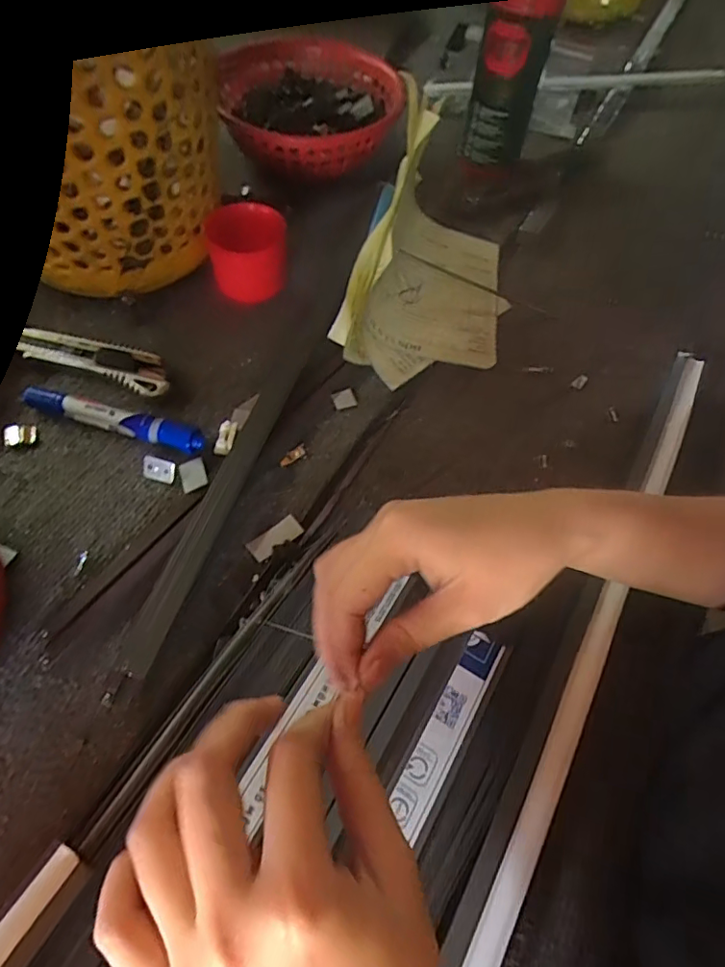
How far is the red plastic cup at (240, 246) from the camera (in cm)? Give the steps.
Edge pixels: (245, 200), (245, 305)
Actual span across the view ~ 8.6 cm
Span in pixels = 305 - 200 = 105 px
Focal length ~ 540 px
Distance from the camera = focal length * actual span / span in pixels = 540 * 8.6 / 105 = 44.2 cm
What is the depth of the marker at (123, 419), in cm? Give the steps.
Edge pixels: (23, 391), (206, 446)
Actual span across the view ~ 13.5 cm
Span in pixels = sqrt((206 - 23)**2 + (446 - 391)**2) = 191 px
Distance from the camera = focal length * actual span / span in pixels = 540 * 13.5 / 191 = 38.2 cm
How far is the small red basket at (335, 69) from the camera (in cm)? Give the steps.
Edge pixels: (218, 108), (404, 108)
Actual span across the view ~ 18.2 cm
Span in pixels = 404 - 218 = 186 px
Distance from the camera = focal length * actual span / span in pixels = 540 * 18.2 / 186 = 52.8 cm
